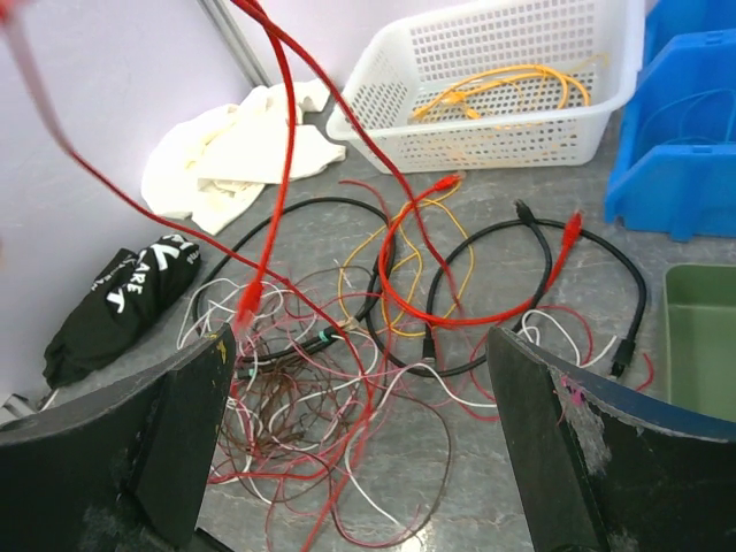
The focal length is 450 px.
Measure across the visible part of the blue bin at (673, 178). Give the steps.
Real size ≈ 18.1 cm
Opposite edges: (670, 41), (670, 232)
Size in pixels = 232 − 41 = 191 px
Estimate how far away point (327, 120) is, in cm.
79.1
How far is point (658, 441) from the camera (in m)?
0.064
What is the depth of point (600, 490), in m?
0.079
